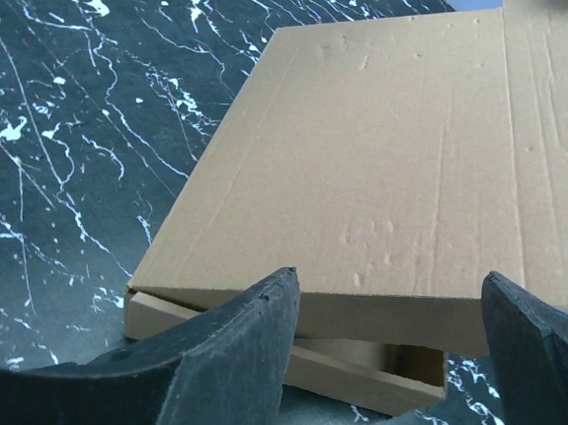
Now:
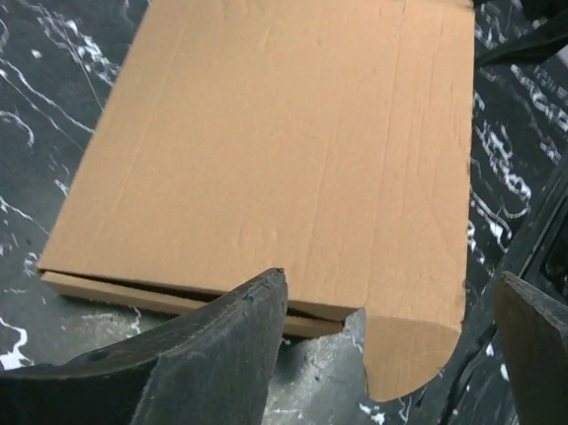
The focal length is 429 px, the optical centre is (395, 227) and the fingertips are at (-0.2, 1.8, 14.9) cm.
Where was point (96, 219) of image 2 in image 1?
[192, 233]
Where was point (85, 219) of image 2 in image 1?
[182, 234]
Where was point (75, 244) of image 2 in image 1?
[169, 259]
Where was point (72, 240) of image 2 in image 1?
[166, 255]
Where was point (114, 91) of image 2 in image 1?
[221, 124]
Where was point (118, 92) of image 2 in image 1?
[225, 124]
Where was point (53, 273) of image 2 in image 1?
[144, 294]
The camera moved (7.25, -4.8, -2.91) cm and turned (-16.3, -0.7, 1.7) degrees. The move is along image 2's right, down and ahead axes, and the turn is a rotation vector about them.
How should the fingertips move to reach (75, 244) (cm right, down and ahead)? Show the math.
Same point in image 1: (169, 259)
Lens distortion: small
Without the rotation = (169, 259) rotated by (16.3, 0.7, -1.7) degrees = (171, 143)
Shift in y = 143 - 244 = -101 px
Pixels from centre = 143 - 227 = -84 px
Depth = (focal length × move down - pixels from centre × move ahead) / shift = (429 × (-4.8) - (-84) × (-2.91)) / (-101) = (-2059.2 - 244.44) / (-101) = -2303.64 / (-101) = 22.8 cm
Right of the camera ≈ -17.3 cm
Down from the camera ≈ 0.9 cm
Offset = (right, down, depth) - fingertips = (-17.3, 0.9, 22.8) - (-0.2, 1.8, 14.9) = (-17.1, -0.9, 7.9) cm
Would closing now pinch that exact spot? no
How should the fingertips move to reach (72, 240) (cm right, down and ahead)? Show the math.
Same point in image 1: (166, 255)
Lens distortion: small
Without the rotation = (166, 255) rotated by (16.3, 0.7, -1.7) degrees = (167, 139)
Shift in y = 139 - 240 = -101 px
Pixels from centre = 139 - 227 = -88 px
Depth = (focal length × move down - pixels from centre × move ahead) / shift = (429 × (-4.8) - (-88) × (-2.91)) / (-101) = (-2059.2 - 256.08) / (-101) = -2315.28 / (-101) = 22.9 cm
Right of the camera ≈ -17.5 cm
Down from the camera ≈ 0.7 cm
Offset = (right, down, depth) - fingertips = (-17.5, 0.7, 22.9) - (-0.2, 1.8, 14.9) = (-17.3, -1.1, 8.0) cm
Would closing now pinch that exact spot? no
